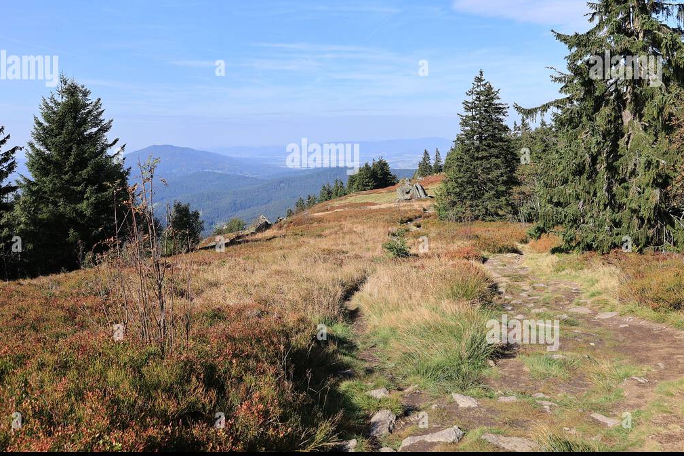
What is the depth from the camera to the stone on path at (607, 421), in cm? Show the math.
Edge pixels: (591, 416), (620, 424)
Real size parallel to the image plane ≈ 35.3 cm
Size in pixels = √((620 - 591)² + (424 - 416)²) = 30 px
Focal length ≈ 400 px
Depth = focal length · real size / size in pixels = 400 · 35.3 / 30 = 470.7 cm
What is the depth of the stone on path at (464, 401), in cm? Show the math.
Edge pixels: (451, 397), (478, 404)
Real size parallel to the image plane ≈ 37.4 cm
Size in pixels = √((478 - 451)² + (404 - 397)²) = 28 px
Depth = focal length · real size / size in pixels = 400 · 37.4 / 28 = 534.3 cm
